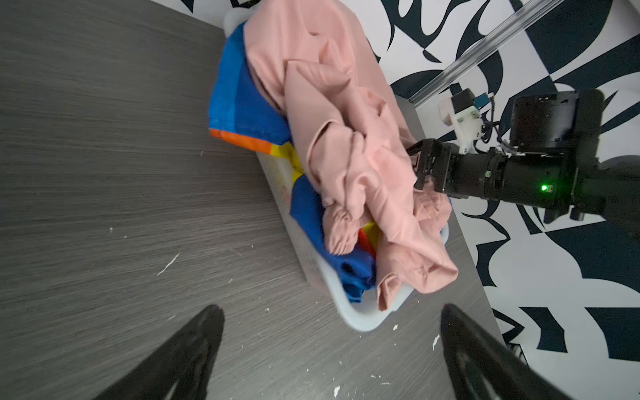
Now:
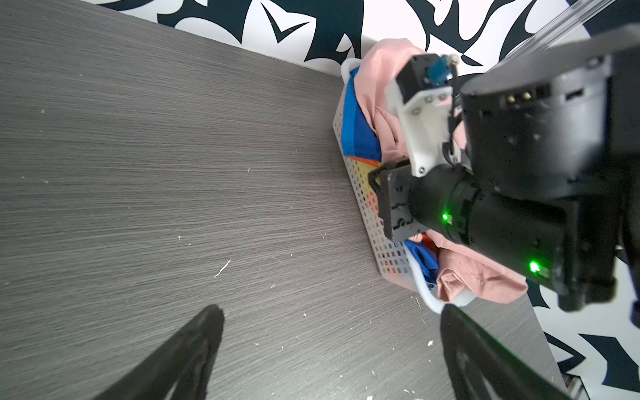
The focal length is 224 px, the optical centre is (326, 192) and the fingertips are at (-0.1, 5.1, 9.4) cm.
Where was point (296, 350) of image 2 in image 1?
[258, 348]
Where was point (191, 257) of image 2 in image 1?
[128, 252]
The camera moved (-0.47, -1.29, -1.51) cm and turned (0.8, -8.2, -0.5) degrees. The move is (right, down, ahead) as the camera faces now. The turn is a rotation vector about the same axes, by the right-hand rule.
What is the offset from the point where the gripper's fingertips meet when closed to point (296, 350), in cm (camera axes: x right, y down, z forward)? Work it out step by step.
Same point in image 1: (258, 348)
Lens distortion: small
With the camera's turn undone = (258, 348) rotated by (-0.8, 8.2, 0.5) degrees = (290, 347)
Parallax in x = 290 - 296 = -6 px, too small to triangulate
Estimated depth ≈ 26.4 cm
Right of the camera ≈ -3.6 cm
Down from the camera ≈ 17.5 cm
From the fingertips = (right, down, depth) - fingertips = (-3.6, 17.5, 26.4) - (-0.1, 5.1, 9.4) = (-3.5, 12.4, 17.0) cm
Is that point where the fingertips would close? no
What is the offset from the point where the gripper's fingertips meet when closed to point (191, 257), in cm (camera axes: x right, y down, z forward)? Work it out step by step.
Same point in image 1: (128, 252)
Lens distortion: small
With the camera's turn undone = (128, 252) rotated by (-0.8, 8.2, 0.5) degrees = (178, 247)
Parallax in x = 178 - 191 = -13 px
Pixels from centre = 178 - 326 = -148 px
Depth = (focal length * move right - pixels from centre * move ahead) / parallax = (224 * (-0.47) - (-148) * (-1.51)) / (-13) = (-105.28 - 223.48) / (-13) = -328.76 / (-13) = 25.3 cm
Right of the camera ≈ -15.3 cm
Down from the camera ≈ 6.8 cm
From the fingertips = (right, down, depth) - fingertips = (-15.3, 6.8, 25.3) - (-0.1, 5.1, 9.4) = (-15.2, 1.7, 15.9) cm
Is that point where the fingertips would close? no
